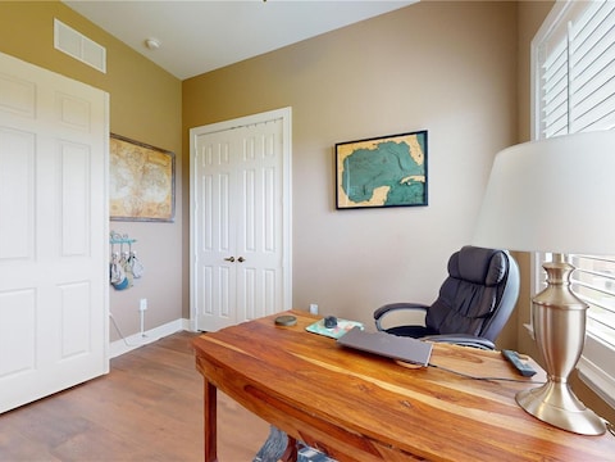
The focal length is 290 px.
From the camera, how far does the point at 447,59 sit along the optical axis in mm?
2291

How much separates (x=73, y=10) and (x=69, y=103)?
0.94m

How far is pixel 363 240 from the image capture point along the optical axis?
258cm

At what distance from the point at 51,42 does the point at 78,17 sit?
37 centimetres

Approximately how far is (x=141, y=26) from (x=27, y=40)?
86cm

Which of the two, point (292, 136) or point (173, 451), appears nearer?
point (173, 451)

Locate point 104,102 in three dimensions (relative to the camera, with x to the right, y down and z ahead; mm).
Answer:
(-1648, -1042, 2273)

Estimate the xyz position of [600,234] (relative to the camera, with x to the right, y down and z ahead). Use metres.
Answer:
(0.58, 0.01, 0.60)

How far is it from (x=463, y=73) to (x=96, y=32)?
10.3 ft

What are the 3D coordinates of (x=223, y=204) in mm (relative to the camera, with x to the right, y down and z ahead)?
(-938, -292, 3163)

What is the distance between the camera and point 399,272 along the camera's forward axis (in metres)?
2.45

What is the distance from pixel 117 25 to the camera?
2502 mm

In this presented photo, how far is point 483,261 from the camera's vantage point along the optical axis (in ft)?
5.47

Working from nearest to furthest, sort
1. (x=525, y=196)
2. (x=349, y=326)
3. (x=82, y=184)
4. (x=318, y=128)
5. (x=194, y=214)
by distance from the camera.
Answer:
(x=525, y=196), (x=349, y=326), (x=82, y=184), (x=318, y=128), (x=194, y=214)

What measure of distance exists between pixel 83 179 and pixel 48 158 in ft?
0.80

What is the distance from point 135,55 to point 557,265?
3.67m

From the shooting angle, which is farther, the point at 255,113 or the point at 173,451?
the point at 255,113

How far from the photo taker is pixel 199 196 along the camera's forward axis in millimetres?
3297

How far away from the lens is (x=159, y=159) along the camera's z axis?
121 inches

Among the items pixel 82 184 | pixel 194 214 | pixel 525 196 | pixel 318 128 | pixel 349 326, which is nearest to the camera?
pixel 525 196

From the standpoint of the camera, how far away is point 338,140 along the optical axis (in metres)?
2.65

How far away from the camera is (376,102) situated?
2524 millimetres

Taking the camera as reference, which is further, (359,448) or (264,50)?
(264,50)
